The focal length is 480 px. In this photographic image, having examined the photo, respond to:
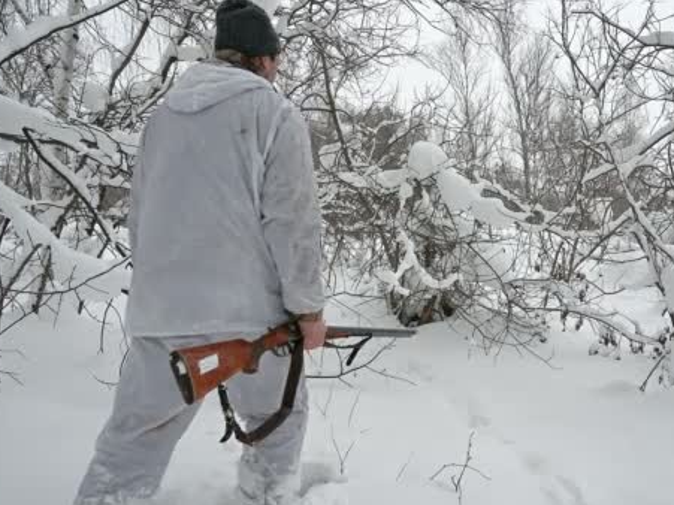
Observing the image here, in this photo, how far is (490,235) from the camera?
3.72 meters

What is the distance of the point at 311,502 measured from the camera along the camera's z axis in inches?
70.8

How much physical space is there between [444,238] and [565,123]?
2.09 meters

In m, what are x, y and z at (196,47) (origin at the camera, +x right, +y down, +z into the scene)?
(-1.03, -1.53, 3.72)

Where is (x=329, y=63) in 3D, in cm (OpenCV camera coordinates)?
(-5, -154, 396)

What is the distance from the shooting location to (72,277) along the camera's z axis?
208 cm

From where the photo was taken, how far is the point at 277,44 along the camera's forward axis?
1607mm

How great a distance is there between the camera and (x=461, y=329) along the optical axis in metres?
4.04

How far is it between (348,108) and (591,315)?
2.75 meters

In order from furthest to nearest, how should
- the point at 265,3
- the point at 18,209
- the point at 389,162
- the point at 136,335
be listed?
the point at 389,162, the point at 265,3, the point at 18,209, the point at 136,335

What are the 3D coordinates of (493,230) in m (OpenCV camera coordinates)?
(1.39, -0.19, 4.17)

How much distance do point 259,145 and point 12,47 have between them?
1.61 m

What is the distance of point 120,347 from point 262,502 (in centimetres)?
177

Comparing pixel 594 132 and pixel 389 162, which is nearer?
pixel 594 132

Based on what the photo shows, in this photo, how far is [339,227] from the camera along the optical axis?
4.15 meters

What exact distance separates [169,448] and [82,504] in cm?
26

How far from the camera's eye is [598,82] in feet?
10.4

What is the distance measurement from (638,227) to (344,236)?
224 cm

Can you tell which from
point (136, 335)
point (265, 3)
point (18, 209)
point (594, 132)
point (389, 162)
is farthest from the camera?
point (389, 162)

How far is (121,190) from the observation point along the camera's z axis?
3.58 metres

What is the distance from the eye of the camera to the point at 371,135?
4.59 m

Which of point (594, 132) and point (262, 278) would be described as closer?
point (262, 278)

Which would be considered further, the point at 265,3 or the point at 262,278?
the point at 265,3
